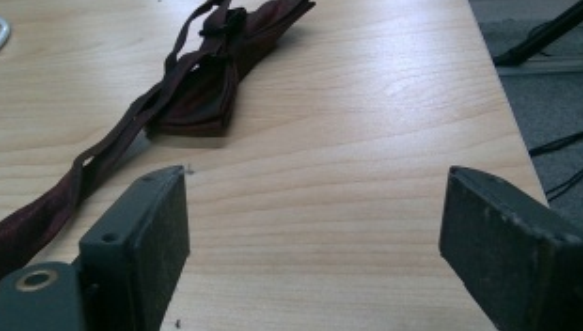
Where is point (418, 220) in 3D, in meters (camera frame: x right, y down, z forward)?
(0.046, 0.020, 0.148)

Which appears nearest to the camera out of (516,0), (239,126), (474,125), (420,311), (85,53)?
(420,311)

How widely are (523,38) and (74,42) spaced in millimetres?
1491

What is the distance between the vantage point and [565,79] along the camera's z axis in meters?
1.24

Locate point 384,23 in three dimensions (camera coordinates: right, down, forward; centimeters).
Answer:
(5.6, -8.6, 25.0)

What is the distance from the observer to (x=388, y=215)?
0.496 ft

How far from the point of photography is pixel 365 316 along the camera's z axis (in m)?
0.13

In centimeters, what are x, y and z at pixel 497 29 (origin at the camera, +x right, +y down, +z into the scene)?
(72.9, -48.3, 146.4)

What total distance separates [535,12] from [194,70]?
5.508 feet

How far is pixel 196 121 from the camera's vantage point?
0.19 meters

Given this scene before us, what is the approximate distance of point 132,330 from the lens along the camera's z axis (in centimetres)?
6.8

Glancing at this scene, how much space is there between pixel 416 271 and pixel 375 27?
0.16 meters

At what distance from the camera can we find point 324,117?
0.20 metres

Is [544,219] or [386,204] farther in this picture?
[386,204]

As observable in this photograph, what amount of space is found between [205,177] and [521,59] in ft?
4.61

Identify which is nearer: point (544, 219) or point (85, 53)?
point (544, 219)

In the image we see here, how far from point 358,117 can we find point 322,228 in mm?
65

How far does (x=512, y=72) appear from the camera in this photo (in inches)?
51.59

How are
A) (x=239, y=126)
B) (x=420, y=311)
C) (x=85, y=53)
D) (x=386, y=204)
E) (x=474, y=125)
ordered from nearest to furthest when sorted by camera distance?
(x=420, y=311) < (x=386, y=204) < (x=474, y=125) < (x=239, y=126) < (x=85, y=53)

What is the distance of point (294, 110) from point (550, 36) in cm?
135.3

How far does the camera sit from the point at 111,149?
18.8 centimetres

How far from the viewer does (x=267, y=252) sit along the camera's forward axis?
0.482 ft

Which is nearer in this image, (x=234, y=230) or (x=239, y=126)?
(x=234, y=230)
